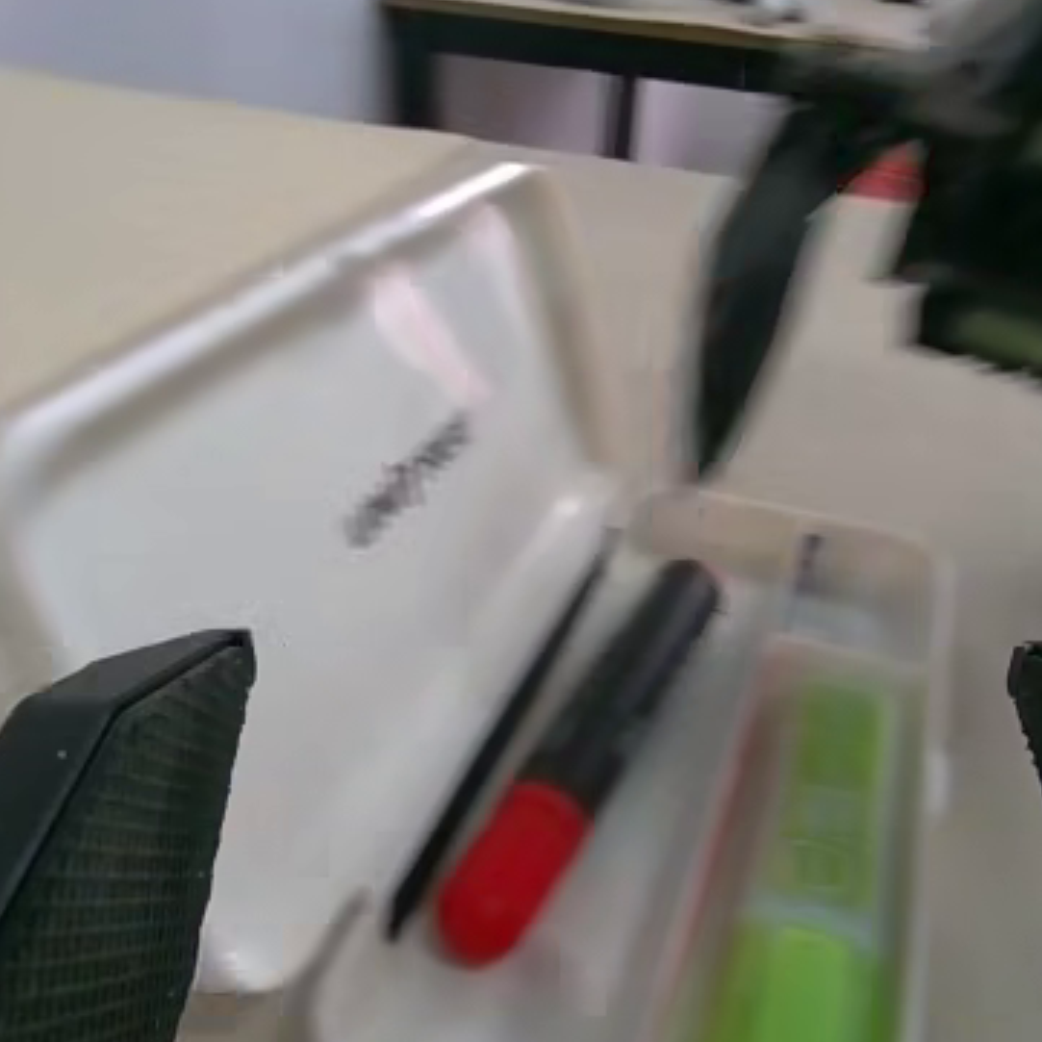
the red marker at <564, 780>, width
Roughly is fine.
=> Looks like 2 cm.
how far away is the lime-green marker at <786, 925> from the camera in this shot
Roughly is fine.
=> I'd estimate 20 cm.
